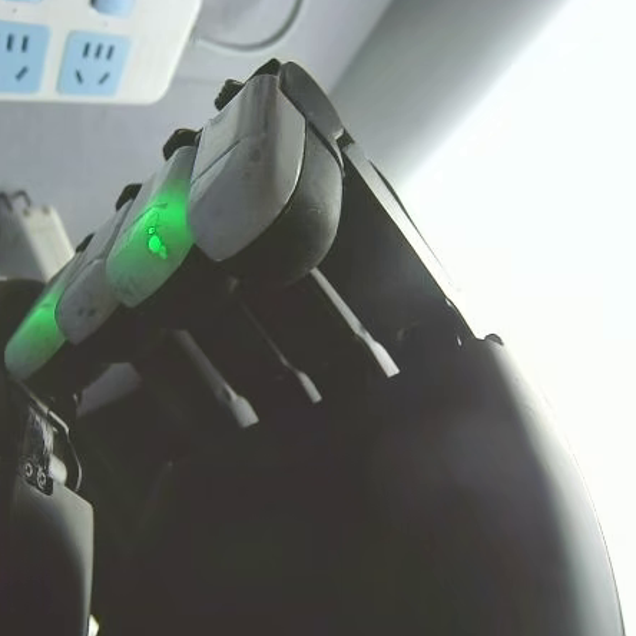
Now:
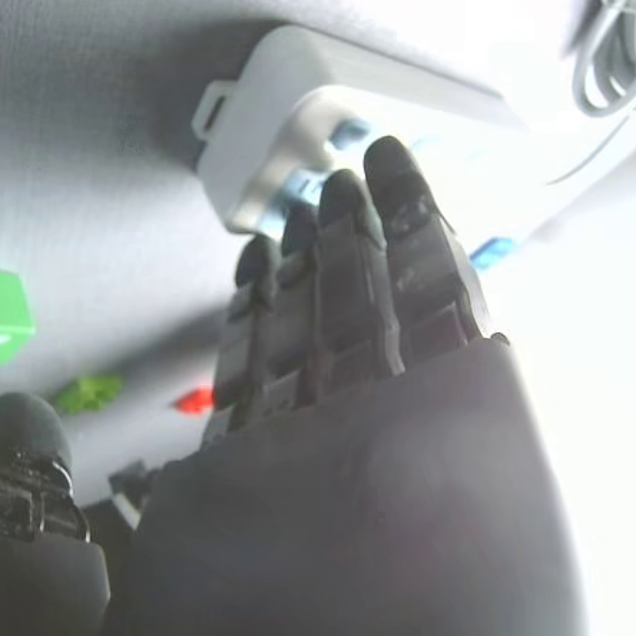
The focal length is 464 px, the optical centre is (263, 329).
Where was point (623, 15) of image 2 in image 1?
out of view
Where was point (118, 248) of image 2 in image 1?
out of view
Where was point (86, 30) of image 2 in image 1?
out of view
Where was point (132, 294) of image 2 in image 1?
out of view
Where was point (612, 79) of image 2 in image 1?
out of view
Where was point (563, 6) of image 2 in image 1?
out of view
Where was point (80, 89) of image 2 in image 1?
out of view
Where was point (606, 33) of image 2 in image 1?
out of view
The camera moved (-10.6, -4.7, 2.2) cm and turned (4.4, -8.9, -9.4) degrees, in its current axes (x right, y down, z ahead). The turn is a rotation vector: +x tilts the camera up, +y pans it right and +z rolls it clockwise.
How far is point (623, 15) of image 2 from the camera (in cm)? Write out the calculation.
Match in image 1: out of view, so can't triangulate
Estimated depth ≈ 19.4 cm
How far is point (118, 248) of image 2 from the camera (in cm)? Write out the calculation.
Match in image 1: out of view, so can't triangulate
Estimated depth ≈ 20.5 cm
